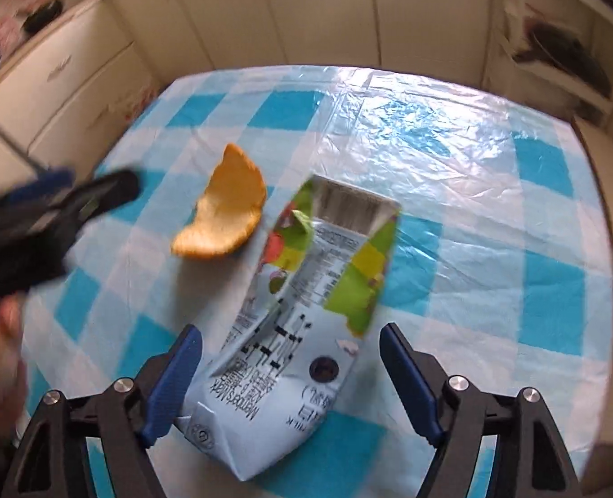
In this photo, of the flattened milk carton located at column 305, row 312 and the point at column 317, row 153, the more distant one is the point at column 317, row 153.
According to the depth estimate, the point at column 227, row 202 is 17.8 centimetres from the camera.
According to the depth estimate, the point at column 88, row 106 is 80.3 centimetres from the camera.
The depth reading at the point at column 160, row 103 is 29.0 centimetres.
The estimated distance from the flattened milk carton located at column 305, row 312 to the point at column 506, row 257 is 12.1 centimetres.
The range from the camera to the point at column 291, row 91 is 23.5 centimetres.
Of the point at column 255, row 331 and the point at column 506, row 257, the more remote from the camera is the point at column 506, row 257.
